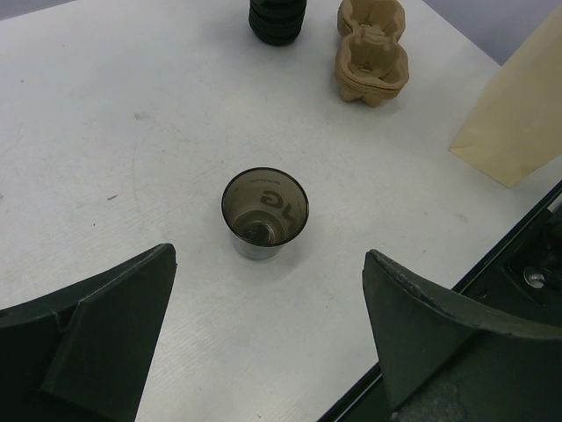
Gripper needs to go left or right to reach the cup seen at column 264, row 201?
Left.
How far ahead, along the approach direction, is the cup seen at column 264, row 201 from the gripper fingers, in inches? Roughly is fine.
8 inches.
